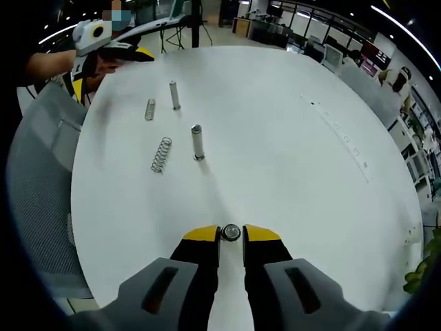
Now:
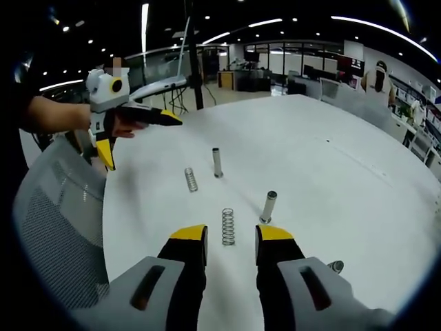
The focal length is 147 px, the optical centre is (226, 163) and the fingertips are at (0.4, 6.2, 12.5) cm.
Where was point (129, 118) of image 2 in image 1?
[109, 57]
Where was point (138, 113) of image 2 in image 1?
[117, 52]
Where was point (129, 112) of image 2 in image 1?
[108, 51]
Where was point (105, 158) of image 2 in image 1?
[76, 94]
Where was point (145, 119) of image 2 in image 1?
[122, 57]
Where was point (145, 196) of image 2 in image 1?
[112, 125]
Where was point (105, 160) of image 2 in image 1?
[76, 96]
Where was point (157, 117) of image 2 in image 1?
[133, 54]
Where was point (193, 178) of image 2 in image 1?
[152, 109]
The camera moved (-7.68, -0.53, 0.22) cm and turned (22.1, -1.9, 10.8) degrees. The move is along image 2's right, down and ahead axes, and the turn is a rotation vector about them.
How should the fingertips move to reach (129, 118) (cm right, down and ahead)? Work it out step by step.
In image 1: (109, 57)
Lens distortion: too large to triangulate
Depth by eye ~ 23.3 cm
Right of the camera ~ -19.1 cm
Down from the camera ~ -8.7 cm
From the fingertips = (right, down, depth) - fingertips = (-19.1, -8.7, 23.3) - (0.4, 6.2, 12.5) = (-19.5, -14.9, 10.8) cm
Between the fingers? no
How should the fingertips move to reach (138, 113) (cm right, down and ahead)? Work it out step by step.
In image 1: (117, 52)
Lens distortion: too large to triangulate
Depth by eye ~ 22.8 cm
Right of the camera ~ -16.4 cm
Down from the camera ~ -9.4 cm
From the fingertips = (right, down, depth) - fingertips = (-16.4, -9.4, 22.8) - (0.4, 6.2, 12.5) = (-16.8, -15.6, 10.3) cm
Between the fingers? no
